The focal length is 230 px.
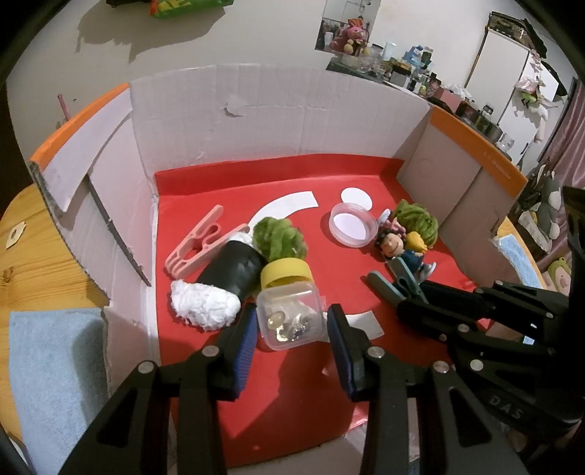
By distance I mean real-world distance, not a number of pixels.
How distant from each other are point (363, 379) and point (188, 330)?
98 mm

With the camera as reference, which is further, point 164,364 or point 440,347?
point 440,347

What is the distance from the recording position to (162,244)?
146mm

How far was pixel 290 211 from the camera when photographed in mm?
184

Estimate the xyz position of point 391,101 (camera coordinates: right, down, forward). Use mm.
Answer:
(94, -145, 162)

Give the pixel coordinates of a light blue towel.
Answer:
(55, 365)

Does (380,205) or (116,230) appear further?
(380,205)

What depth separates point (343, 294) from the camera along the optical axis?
14.7 centimetres

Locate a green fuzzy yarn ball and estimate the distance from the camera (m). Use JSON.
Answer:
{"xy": [280, 238], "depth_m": 0.126}

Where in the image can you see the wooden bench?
[22, 256]

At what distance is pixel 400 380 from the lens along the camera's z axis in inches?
2.39

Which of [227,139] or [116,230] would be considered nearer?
[116,230]

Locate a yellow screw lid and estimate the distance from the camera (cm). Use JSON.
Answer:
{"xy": [285, 272], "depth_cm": 11.7}

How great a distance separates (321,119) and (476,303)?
186mm

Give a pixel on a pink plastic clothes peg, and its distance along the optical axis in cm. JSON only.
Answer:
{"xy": [196, 245], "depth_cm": 14.2}

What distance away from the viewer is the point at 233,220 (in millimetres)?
169

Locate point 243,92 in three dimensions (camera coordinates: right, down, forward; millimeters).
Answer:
(-36, -116, 129)

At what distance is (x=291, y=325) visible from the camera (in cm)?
11.0

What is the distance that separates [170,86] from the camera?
0.333ft

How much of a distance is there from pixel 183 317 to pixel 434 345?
0.542ft

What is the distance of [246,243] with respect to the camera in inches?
5.39

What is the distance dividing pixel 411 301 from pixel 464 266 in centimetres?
11.4
